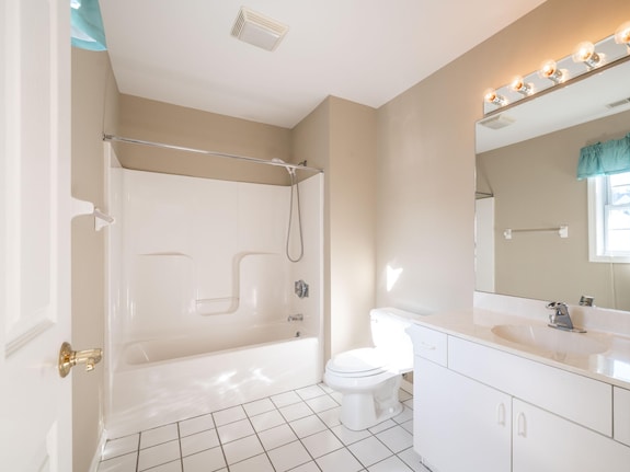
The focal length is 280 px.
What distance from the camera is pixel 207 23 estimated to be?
1725 millimetres

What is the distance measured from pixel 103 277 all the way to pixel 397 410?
222cm

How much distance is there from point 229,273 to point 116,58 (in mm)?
1978

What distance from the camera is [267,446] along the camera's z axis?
1715mm

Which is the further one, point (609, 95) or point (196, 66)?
point (196, 66)

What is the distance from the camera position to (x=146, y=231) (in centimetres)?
261

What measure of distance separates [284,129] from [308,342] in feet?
7.69

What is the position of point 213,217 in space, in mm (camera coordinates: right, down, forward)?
(-1039, -191, 2878)

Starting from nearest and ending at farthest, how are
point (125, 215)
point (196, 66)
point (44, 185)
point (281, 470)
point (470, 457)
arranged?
point (44, 185), point (470, 457), point (281, 470), point (196, 66), point (125, 215)

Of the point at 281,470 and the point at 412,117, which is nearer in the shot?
the point at 281,470

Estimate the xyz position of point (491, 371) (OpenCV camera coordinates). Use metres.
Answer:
(0.76, 0.58, 1.17)

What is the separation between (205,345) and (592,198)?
3016 millimetres

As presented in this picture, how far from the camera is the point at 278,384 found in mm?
2303

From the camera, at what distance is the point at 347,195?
2.51 metres

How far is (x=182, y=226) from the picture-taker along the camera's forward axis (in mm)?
2750

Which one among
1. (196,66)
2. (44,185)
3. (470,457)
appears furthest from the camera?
(196,66)

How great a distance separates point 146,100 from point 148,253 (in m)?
1.43

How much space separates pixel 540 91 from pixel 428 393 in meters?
1.77

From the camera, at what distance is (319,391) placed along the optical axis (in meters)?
2.33

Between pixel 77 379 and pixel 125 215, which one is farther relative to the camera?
pixel 125 215

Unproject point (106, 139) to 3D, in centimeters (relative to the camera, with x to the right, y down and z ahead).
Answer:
(-135, -63, 185)

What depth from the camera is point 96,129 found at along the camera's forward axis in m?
1.72

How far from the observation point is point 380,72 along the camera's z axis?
2.13 m
